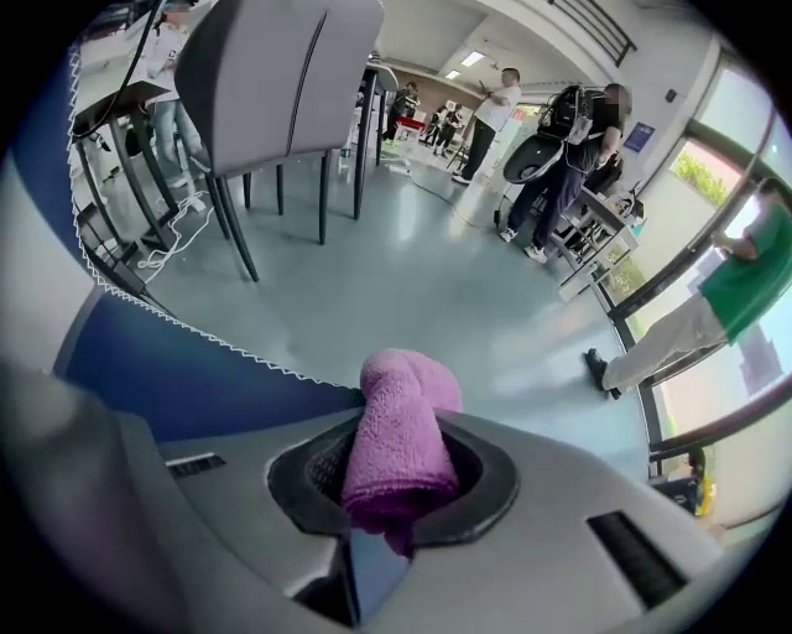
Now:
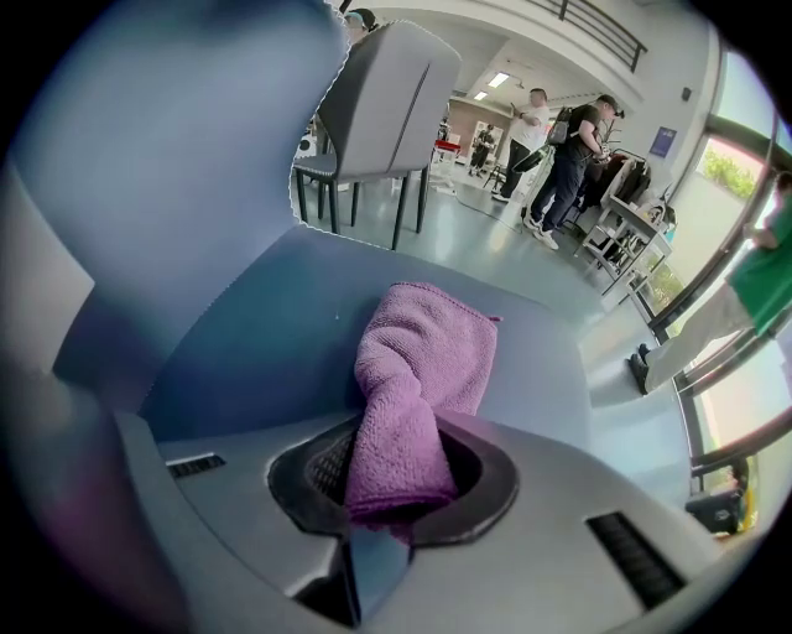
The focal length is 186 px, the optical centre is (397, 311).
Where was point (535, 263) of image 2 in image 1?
[491, 252]
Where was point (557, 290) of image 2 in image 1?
[513, 282]
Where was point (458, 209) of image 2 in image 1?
[412, 192]
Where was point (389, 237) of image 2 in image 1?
[317, 227]
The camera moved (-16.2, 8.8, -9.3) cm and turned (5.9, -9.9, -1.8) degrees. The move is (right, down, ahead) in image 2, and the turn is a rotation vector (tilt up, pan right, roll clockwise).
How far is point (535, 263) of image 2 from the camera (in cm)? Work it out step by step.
Match in image 1: (491, 252)
Lens distortion: too large to triangulate
Depth by eye ≈ 117.8 cm
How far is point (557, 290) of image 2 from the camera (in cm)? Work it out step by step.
Match in image 1: (513, 282)
Lens distortion: too large to triangulate
Depth by eye ≈ 102.0 cm
